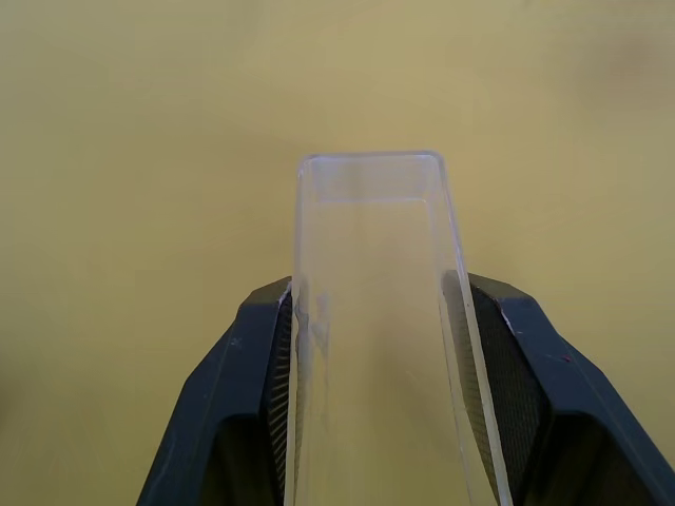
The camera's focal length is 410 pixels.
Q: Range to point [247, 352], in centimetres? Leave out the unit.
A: 6.7
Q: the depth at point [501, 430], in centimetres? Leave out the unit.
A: 7.0
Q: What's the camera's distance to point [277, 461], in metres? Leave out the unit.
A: 0.066
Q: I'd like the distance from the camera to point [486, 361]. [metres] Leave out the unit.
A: 0.077
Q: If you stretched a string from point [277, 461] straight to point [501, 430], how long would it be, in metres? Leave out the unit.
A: 0.037
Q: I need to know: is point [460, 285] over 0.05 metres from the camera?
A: Yes.
